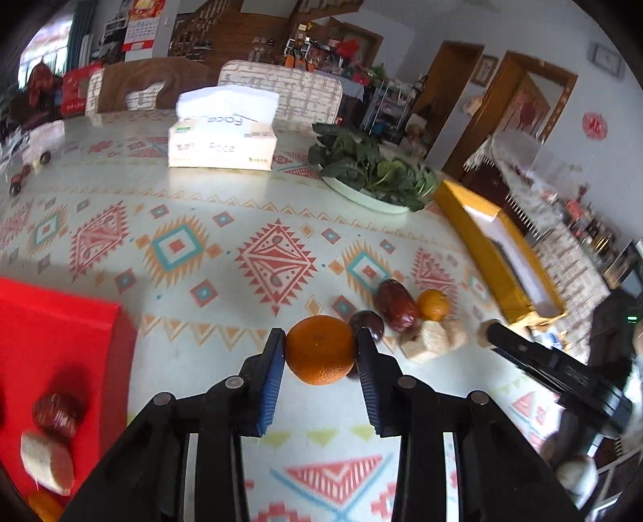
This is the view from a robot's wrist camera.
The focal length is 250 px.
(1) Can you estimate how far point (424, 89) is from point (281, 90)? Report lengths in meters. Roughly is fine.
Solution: Roughly 3.38 m.
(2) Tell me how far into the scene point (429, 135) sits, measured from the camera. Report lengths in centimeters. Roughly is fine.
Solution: Roughly 276 cm from the viewpoint.
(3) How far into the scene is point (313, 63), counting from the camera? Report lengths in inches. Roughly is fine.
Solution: The camera is 76 in from point (313, 63).
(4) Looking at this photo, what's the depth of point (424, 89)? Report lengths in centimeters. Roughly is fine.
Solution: Roughly 268 cm.
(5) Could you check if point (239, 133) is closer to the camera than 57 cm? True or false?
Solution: true
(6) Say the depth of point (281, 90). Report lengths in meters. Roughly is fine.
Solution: About 0.62 m from the camera.
